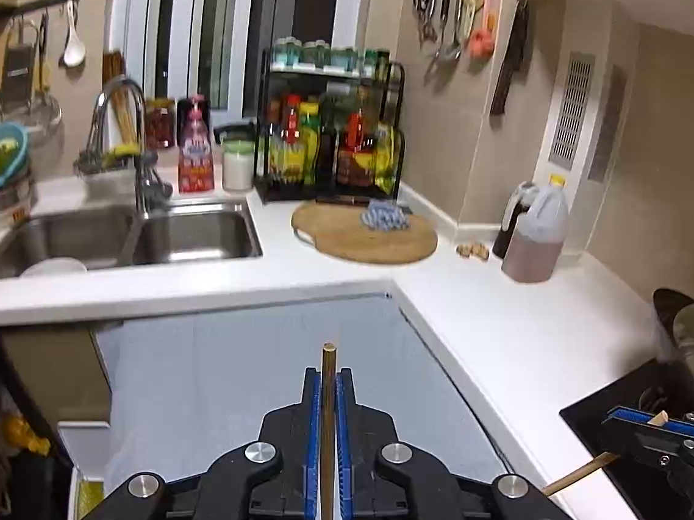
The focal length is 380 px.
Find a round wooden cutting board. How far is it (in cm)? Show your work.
Pixel: (336, 230)
Opposite edges: (292, 223), (436, 246)
Size in the image = sqrt((436 - 292)^2 + (246 - 223)^2) = 146 px
Actual size ≈ 33.7 cm
Depth = focal length * actual size / size in the image = 380 * 33.7 / 146 = 87.7 cm
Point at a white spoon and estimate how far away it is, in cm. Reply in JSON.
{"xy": [72, 57], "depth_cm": 70.9}
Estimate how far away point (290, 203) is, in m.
0.994
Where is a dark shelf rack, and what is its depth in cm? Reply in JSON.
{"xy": [272, 189], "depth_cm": 99.4}
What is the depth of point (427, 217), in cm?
95.5
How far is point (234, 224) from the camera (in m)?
0.961
